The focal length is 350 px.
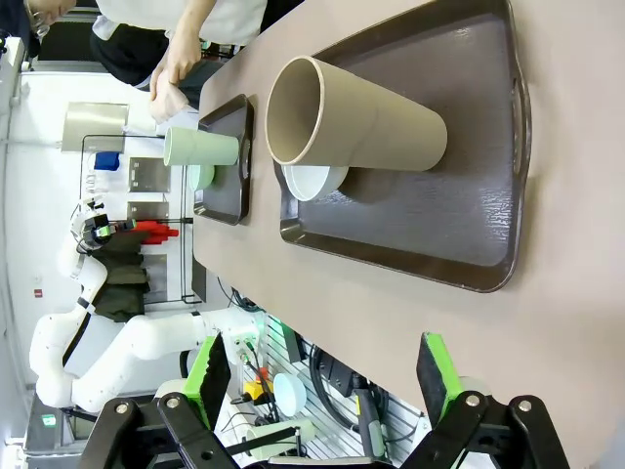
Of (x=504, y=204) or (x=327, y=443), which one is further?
(x=327, y=443)

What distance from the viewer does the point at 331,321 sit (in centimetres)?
50.5

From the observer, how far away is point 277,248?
2.074 ft

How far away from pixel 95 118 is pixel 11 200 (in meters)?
1.393

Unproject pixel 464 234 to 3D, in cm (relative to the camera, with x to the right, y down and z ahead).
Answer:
(14.0, -0.8, 31.7)

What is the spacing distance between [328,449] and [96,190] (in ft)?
12.825

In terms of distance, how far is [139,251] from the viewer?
382.6cm

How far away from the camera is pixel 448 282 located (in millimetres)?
301

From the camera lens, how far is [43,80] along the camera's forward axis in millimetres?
2906

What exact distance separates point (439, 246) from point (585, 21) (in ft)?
0.856

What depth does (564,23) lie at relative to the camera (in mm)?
204

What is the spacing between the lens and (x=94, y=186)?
3485 mm

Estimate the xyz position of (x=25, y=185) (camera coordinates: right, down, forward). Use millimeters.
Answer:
(-3309, -655, 3020)

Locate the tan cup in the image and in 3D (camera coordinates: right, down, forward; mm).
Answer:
(356,128), at (29, -83, 246)

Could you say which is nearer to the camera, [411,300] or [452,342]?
[452,342]

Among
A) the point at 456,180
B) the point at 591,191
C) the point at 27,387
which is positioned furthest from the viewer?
the point at 27,387

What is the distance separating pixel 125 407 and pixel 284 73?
265 mm

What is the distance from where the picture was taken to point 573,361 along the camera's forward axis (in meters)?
0.224
